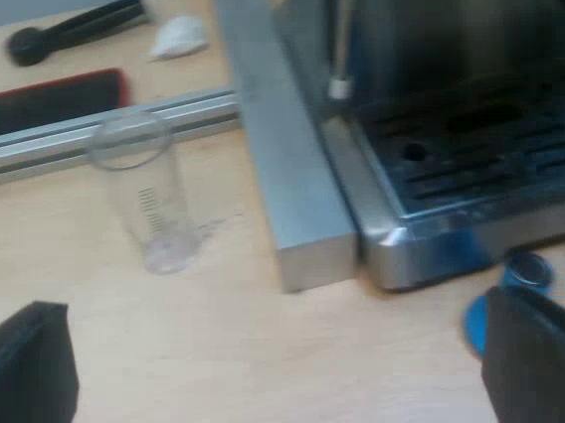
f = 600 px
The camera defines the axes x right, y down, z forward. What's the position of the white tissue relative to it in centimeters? (-7.8, -17.1, 62.5)
